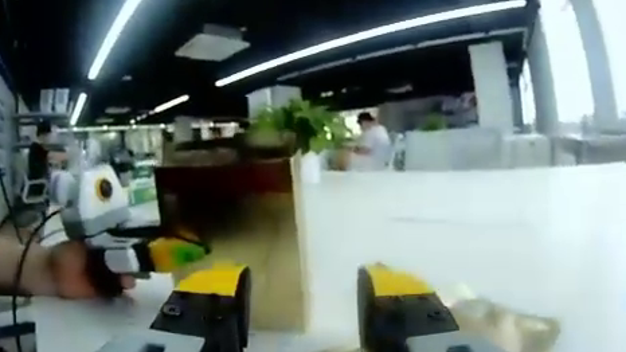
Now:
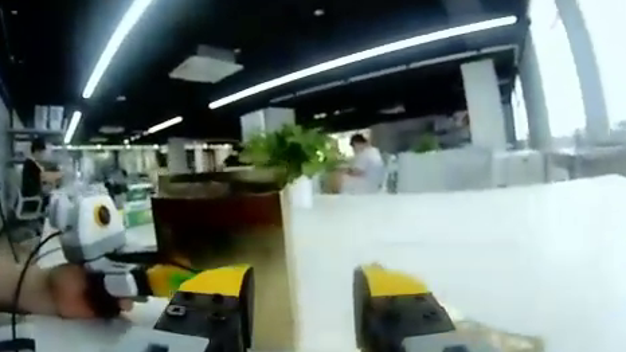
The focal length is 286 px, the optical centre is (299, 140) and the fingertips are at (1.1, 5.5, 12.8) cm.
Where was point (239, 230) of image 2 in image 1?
[248, 198]
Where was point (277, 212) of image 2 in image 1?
[287, 180]
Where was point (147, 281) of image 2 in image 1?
[149, 256]
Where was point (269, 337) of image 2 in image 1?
[277, 316]
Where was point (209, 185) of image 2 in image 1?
[216, 152]
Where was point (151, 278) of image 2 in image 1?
[153, 253]
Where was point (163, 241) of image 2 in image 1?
[168, 215]
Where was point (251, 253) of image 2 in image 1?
[260, 225]
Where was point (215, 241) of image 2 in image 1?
[222, 213]
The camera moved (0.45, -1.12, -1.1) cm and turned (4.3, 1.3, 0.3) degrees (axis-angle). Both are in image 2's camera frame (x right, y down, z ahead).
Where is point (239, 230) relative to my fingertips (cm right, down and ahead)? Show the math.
Match in image 1: (248, 198)
Lens distortion: small
Corrected for the turn = (248, 198) rotated by (-4.3, -1.3, -0.3) degrees = (241, 221)
Parallax in y = 221 - 230 = -9 px, too small to triangulate
Estimated depth: about 22.2 cm
Right of the camera: about -4.8 cm
Down from the camera: about 7.3 cm
Offset = (right, down, depth) - fingertips = (-4.8, 7.3, 22.2) - (1.1, 5.5, 12.8) = (-5.9, 1.8, 9.4) cm
Would closing now pinch that exact spot? no
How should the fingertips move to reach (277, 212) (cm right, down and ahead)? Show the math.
Match in image 1: (287, 180)
Lens distortion: too large to triangulate
Estimated depth: about 21.7 cm
Right of the camera = (x - centre x) * depth / focal length = (277 - 299) * 21.7 / 286 = -1.7 cm
Down from the camera = (y - centre y) * depth / focal length = (212 - 140) * 21.7 / 286 = 5.5 cm
Offset = (right, down, depth) - fingertips = (-1.7, 5.5, 21.7) - (1.1, 5.5, 12.8) = (-2.8, 0.0, 8.9) cm
Would closing now pinch that exact spot? no
